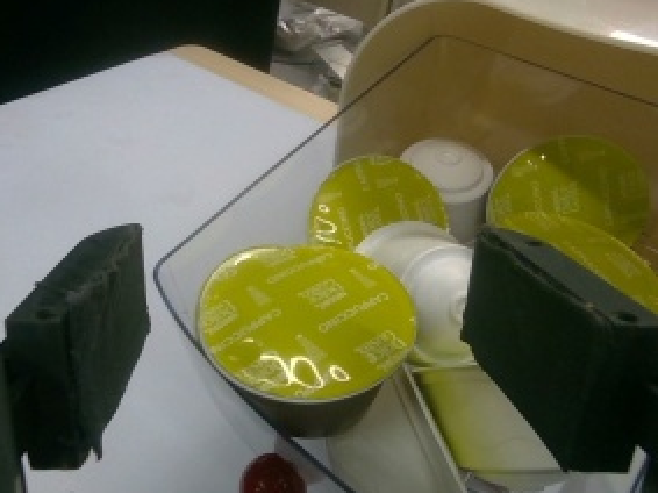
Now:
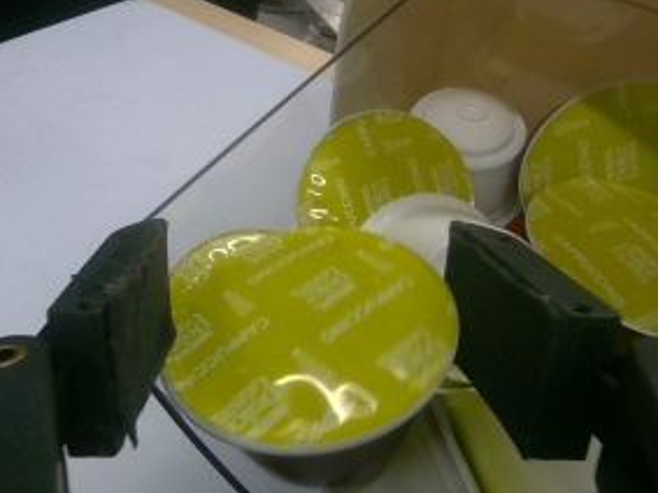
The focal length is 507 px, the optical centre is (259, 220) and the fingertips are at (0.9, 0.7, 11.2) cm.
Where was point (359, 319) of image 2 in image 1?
[346, 318]
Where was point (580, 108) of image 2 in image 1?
[530, 156]
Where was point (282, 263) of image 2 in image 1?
[293, 270]
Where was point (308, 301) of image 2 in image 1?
[310, 301]
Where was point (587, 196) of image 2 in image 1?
[537, 225]
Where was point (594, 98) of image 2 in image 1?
[541, 149]
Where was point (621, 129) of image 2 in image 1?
[563, 172]
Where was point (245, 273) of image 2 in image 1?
[264, 274]
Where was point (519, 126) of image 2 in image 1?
[488, 170]
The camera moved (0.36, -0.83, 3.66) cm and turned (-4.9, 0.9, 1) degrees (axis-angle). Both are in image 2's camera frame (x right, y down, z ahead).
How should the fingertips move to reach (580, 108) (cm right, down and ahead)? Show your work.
In image 1: (530, 156)
Lens distortion: small
Corrected for the turn = (530, 156) rotated by (4.9, -0.9, -1) degrees = (522, 107)
Disparity in x = 522 - 580 = -58 px
Pixels from centre = 522 - 259 = 263 px
Depth = (focal length * move right - pixels from centre * move ahead) / disparity = (507 * 0.36 - 263 * 3.66) / (-58) = (182.52 - 962.58) / (-58) = -780.06 / (-58) = 13.4 cm
Right of the camera = (x - centre x) * depth / focal length = (580 - 259) * 13.4 / 507 = 8.5 cm
Down from the camera = (y - centre y) * depth / focal length = (108 - 220) * 13.4 / 507 = -3.0 cm
Offset = (right, down, depth) - fingertips = (8.5, -3.0, 13.4) - (0.9, 0.7, 11.2) = (7.6, -3.7, 2.2) cm
Between the fingers? no
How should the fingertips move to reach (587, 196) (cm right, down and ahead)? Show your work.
In image 1: (537, 225)
Lens distortion: small
Corrected for the turn = (537, 225) rotated by (4.9, -0.9, -1) degrees = (527, 177)
Disparity in x = 527 - 587 = -60 px
Pixels from centre = 527 - 259 = 268 px
Depth = (focal length * move right - pixels from centre * move ahead) / disparity = (507 * 0.36 - 268 * 3.66) / (-60) = (182.52 - 980.88) / (-60) = -798.36 / (-60) = 13.3 cm
Right of the camera = (x - centre x) * depth / focal length = (587 - 259) * 13.3 / 507 = 8.6 cm
Down from the camera = (y - centre y) * depth / focal length = (196 - 220) * 13.3 / 507 = -0.6 cm
Offset = (right, down, depth) - fingertips = (8.6, -0.6, 13.3) - (0.9, 0.7, 11.2) = (7.7, -1.3, 2.1) cm
Between the fingers? no
